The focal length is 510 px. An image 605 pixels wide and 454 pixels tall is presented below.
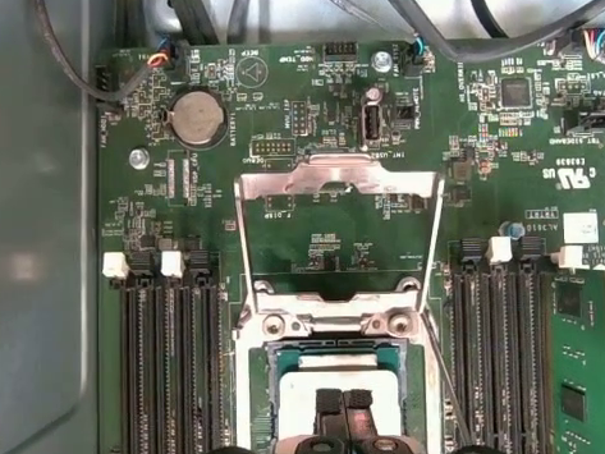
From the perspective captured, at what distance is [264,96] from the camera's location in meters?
0.196

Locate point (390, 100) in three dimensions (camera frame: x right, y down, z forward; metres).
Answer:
(0.034, -0.049, 0.194)

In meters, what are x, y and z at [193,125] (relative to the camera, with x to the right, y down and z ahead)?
(-0.041, -0.038, 0.191)

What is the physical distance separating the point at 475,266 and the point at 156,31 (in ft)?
0.527

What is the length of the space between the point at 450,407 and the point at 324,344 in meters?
0.053

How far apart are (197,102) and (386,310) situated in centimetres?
10.4

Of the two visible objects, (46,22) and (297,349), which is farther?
(297,349)

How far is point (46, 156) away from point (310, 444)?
122 mm

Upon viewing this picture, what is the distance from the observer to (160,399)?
0.191 metres

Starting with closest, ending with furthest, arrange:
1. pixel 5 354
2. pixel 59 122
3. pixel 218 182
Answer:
pixel 5 354, pixel 59 122, pixel 218 182

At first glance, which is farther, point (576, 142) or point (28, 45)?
point (576, 142)

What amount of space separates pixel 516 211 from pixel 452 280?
3.6 cm

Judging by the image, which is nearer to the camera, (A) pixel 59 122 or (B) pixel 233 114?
(A) pixel 59 122

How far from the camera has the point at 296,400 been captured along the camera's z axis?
18.3cm

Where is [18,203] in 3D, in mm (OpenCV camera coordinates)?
(-83, -7, 150)

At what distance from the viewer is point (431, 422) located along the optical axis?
18.9cm

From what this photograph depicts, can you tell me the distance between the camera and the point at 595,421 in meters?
0.161

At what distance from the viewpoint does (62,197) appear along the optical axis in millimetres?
175

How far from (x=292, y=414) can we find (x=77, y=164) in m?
0.120

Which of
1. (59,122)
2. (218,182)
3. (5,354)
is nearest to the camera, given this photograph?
(5,354)

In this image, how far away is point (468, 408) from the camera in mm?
188

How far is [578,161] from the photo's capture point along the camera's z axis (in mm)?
191

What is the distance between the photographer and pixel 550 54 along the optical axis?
0.193 metres
